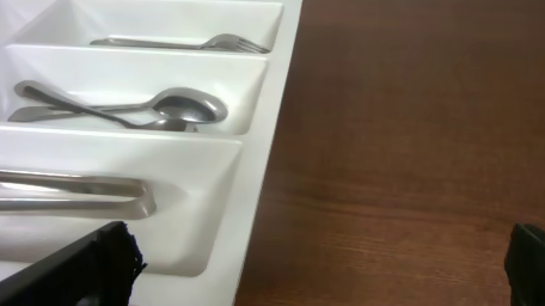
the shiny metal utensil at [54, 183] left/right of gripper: left
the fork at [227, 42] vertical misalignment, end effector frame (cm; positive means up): -5.0
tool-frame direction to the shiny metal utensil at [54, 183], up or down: down
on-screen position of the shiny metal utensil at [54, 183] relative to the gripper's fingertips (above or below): above
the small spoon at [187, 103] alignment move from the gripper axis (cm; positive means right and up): [-12.4, -8.1]
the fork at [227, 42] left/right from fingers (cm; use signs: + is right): -10.3
